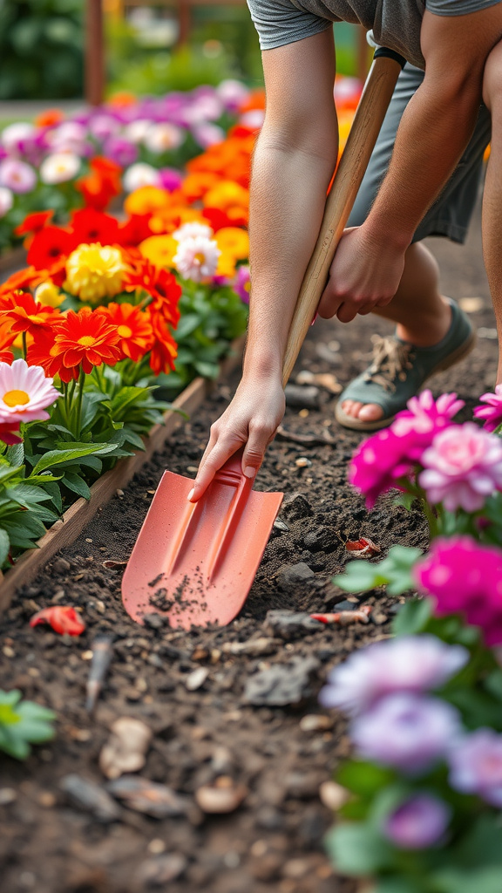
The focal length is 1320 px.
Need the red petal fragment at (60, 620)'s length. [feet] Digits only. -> 0.2
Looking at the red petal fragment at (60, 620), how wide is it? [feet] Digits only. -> 0.1
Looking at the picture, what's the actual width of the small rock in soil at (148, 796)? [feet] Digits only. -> 0.1
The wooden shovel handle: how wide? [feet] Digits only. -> 0.1
